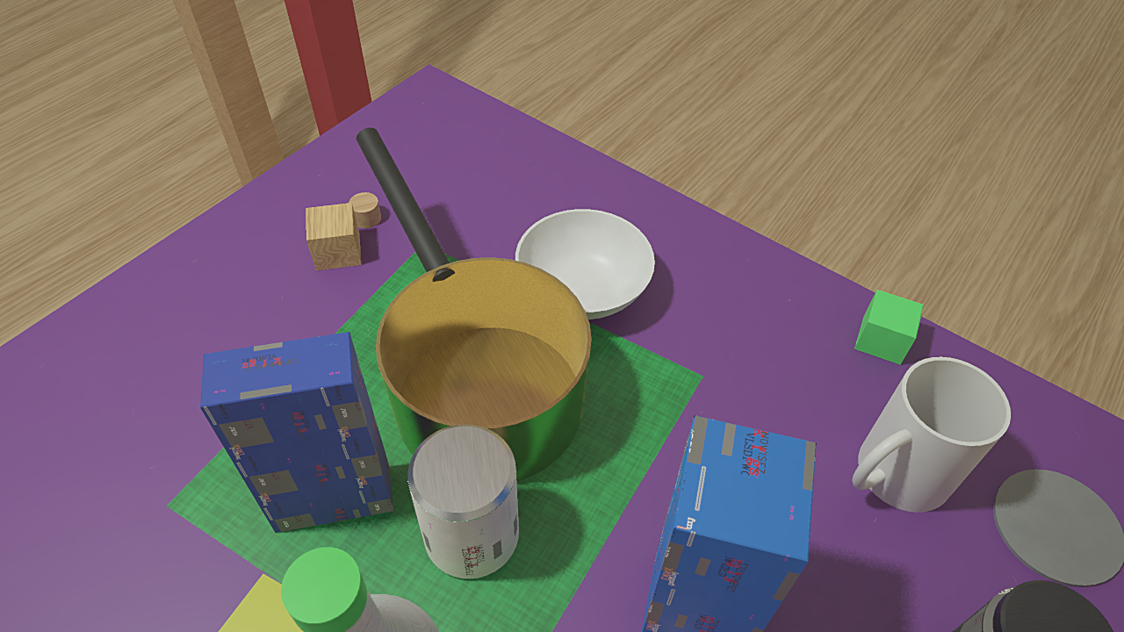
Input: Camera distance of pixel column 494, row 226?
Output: ~86.2 centimeters.
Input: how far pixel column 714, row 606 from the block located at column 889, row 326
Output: ~34.3 centimeters.
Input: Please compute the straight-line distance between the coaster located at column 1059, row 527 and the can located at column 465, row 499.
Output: ~47.8 centimeters.
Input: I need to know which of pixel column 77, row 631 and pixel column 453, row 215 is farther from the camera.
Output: Pixel column 453, row 215.
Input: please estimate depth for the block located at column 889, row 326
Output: ~73.5 centimeters.
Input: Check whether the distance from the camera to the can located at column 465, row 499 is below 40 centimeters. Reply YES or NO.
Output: NO.
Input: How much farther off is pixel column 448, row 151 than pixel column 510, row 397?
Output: ~21.0 centimeters.
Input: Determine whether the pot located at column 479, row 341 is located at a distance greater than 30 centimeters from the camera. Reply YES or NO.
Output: YES.
